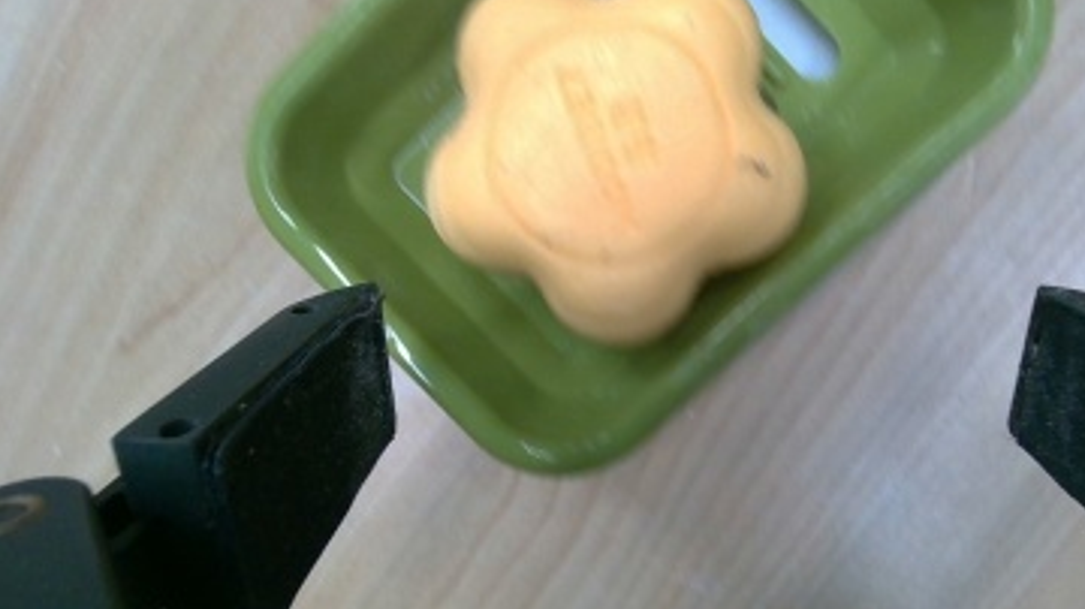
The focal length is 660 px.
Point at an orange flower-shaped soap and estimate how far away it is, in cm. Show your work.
Location: (622, 164)
Endpoints: (432, 156), (803, 156)
Size in pixels = 803 - 432 = 371 px
Physical size ~ 6.0 cm
Depth = focal length * physical size / size in pixels = 660 * 6.0 / 371 = 10.7 cm
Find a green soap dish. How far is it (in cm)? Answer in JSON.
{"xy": [342, 176], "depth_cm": 12.9}
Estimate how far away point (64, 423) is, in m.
0.16
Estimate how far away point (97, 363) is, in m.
0.16
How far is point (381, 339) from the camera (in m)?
0.09
